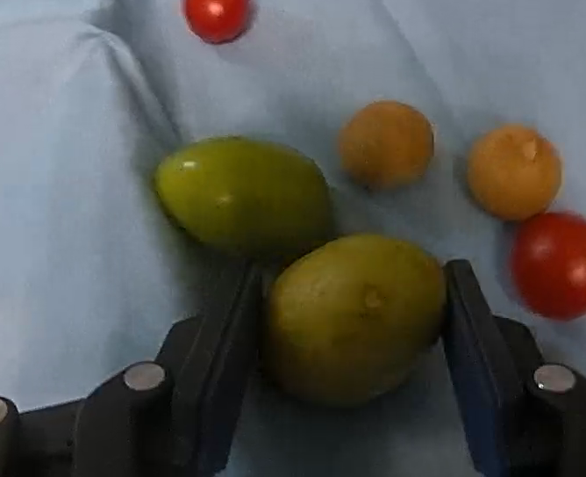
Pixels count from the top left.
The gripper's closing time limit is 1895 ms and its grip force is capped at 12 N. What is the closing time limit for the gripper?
1895 ms
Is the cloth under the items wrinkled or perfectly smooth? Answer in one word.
Wrinkled
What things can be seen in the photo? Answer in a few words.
Red, orange and green round produce, a blue cloth, black gripper fingers
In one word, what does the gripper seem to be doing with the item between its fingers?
Grasping
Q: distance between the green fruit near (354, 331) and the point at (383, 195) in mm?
62 mm.
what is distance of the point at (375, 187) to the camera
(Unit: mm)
147 mm.
